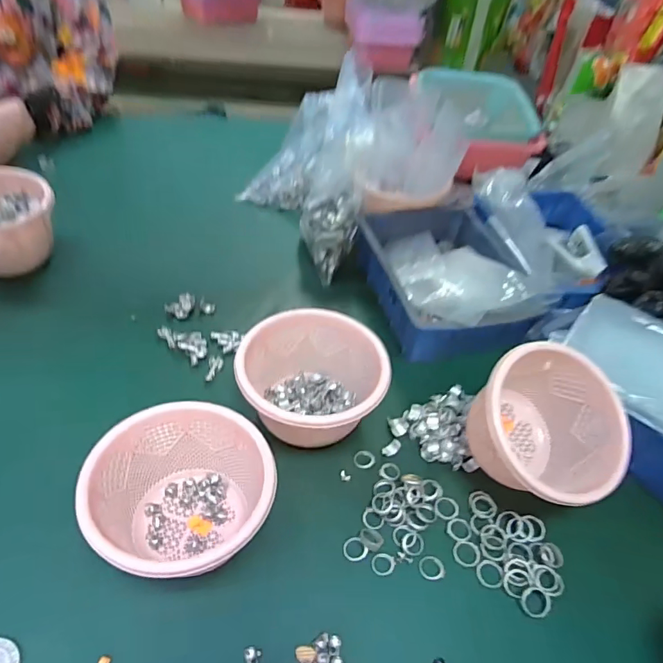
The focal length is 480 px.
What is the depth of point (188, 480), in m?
0.378
